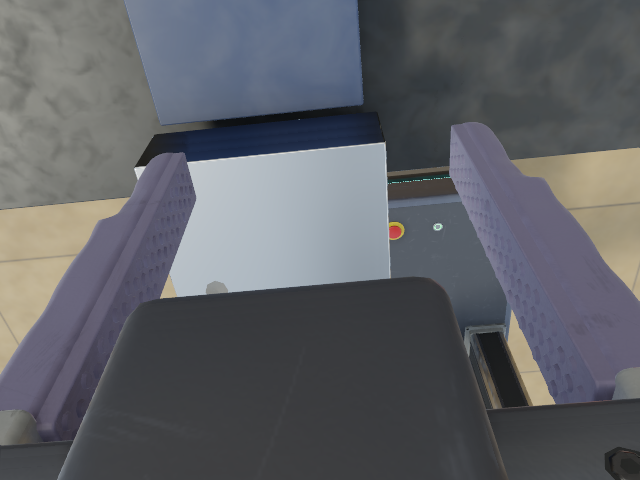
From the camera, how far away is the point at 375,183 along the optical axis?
17.83 inches

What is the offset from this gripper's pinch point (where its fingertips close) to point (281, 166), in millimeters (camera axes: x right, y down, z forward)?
(-32, -37, 276)

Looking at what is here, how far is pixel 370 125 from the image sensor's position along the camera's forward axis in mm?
463

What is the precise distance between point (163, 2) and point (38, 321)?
0.38 metres

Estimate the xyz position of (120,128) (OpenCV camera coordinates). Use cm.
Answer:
(-20.4, -11.4, 54.5)

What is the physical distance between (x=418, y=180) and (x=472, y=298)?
0.33 metres

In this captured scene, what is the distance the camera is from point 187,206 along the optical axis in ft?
0.52

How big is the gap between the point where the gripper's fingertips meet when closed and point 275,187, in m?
0.29

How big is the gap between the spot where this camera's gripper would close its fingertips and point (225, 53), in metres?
0.32

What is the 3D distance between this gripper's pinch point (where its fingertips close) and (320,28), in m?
0.30

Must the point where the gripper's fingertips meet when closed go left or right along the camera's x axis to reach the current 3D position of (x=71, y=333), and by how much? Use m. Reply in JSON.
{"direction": "left", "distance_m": 0.045}

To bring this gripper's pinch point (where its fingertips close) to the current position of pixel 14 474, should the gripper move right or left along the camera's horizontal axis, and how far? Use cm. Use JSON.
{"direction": "left", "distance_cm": 3.5}

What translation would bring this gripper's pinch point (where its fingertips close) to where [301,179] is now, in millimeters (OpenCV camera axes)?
(-15, -27, 283)

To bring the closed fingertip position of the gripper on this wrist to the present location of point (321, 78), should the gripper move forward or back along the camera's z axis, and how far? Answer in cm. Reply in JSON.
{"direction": "forward", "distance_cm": 29.0}

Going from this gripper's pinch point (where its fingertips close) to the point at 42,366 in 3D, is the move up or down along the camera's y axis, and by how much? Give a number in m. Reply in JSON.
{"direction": "down", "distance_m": 0.046}

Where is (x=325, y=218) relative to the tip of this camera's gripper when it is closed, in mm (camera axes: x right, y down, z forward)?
(5, 5, 305)

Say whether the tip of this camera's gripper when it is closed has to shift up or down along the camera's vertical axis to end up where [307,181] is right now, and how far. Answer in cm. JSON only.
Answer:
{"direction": "up", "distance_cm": 2.5}

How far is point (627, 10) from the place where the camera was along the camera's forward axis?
0.48m

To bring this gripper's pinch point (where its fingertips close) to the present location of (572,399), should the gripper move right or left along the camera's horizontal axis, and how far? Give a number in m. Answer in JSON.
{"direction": "right", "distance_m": 0.041}

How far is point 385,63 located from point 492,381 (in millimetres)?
921
